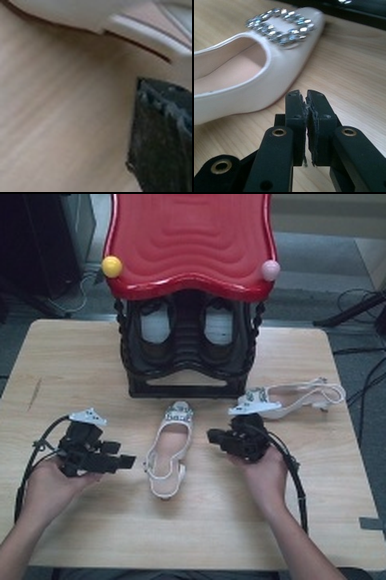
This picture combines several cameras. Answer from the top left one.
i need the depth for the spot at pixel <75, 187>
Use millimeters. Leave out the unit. 158
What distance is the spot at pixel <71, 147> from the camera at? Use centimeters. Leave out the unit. 16.3
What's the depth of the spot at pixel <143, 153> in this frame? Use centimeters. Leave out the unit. 10.4
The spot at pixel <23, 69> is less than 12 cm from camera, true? no
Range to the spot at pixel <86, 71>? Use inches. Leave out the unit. 7.1
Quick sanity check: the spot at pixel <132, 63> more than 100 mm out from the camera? yes
